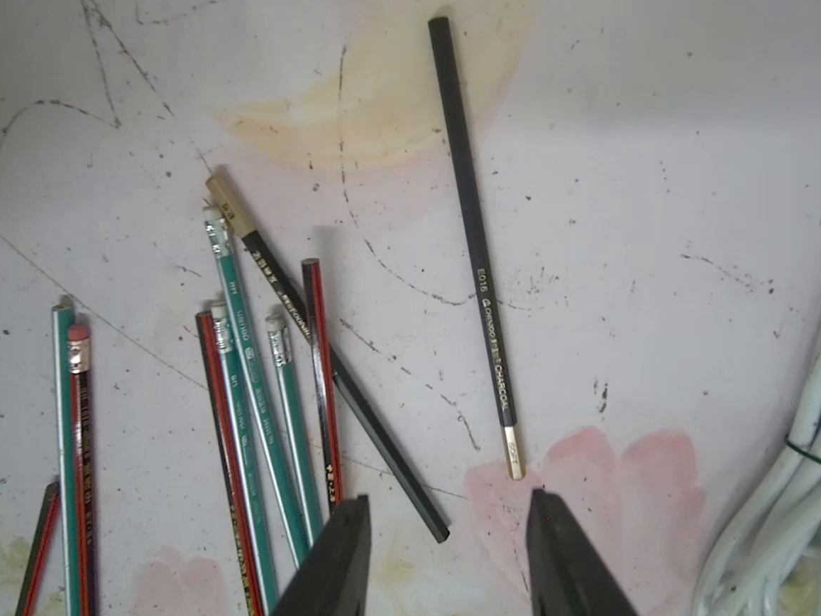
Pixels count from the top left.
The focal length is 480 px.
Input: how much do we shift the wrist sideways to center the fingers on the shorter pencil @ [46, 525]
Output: left 19.4cm
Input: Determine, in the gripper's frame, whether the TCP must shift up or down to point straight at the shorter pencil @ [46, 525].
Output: down
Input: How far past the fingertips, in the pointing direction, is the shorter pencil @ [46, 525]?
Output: 8.7cm
